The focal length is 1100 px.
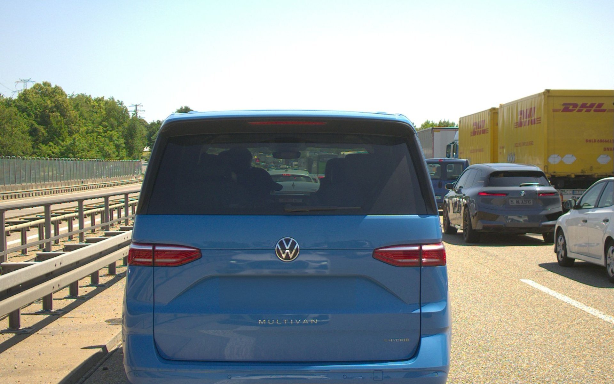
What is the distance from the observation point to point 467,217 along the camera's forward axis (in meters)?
24.6

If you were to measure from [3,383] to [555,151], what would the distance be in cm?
2872

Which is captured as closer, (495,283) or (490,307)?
(490,307)

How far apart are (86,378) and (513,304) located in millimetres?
6313

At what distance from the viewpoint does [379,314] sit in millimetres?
5853

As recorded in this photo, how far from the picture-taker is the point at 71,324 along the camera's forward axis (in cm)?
1039

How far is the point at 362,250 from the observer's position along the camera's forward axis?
5.83 metres

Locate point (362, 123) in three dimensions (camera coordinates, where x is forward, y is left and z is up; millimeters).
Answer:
(5877, -307, 345)

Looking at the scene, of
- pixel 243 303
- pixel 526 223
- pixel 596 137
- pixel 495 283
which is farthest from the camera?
pixel 596 137

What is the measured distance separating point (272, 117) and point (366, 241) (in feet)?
2.99

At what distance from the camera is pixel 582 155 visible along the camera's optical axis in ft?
113

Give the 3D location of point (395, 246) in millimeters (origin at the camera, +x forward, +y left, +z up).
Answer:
(5844, -481, -310)

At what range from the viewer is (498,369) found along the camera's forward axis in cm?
853

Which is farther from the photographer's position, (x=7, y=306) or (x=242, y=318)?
(x=7, y=306)

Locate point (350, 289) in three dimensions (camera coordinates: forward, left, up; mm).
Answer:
(5881, -245, -541)

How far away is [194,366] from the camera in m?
5.84

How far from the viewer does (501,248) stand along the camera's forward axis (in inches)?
855

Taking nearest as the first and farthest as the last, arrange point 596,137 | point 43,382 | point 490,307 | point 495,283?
point 43,382, point 490,307, point 495,283, point 596,137

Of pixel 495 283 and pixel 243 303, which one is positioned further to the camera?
pixel 495 283

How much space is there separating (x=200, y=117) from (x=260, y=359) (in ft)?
4.63

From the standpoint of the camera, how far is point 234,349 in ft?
19.1

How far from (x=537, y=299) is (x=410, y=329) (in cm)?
791

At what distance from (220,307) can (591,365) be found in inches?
162
